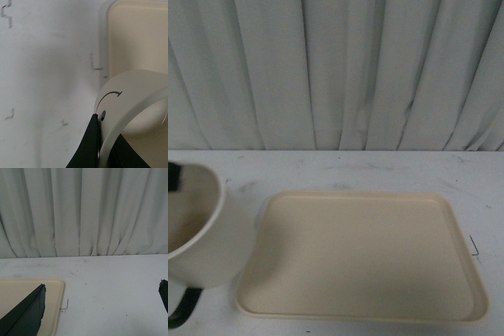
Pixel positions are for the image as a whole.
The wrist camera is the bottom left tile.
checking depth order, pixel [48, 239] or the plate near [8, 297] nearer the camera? The plate near [8, 297]
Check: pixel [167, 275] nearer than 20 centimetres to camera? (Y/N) N
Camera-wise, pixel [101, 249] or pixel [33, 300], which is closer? Pixel [33, 300]
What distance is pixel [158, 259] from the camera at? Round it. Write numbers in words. Fifty-nine centimetres
